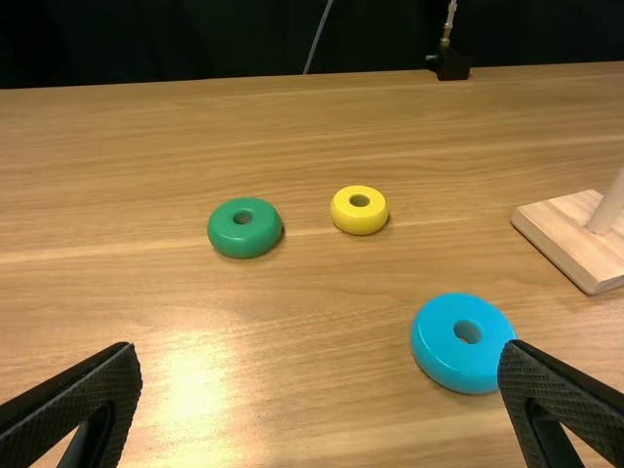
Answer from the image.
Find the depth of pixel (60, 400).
6.3 centimeters.

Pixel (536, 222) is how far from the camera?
29.3 centimeters.

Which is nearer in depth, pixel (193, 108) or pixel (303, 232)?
Pixel (303, 232).

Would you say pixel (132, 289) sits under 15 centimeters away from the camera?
No.

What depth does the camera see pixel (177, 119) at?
46.8 centimeters.

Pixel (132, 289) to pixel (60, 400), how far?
22.6 centimeters.

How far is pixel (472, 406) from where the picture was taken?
20.8 centimeters.

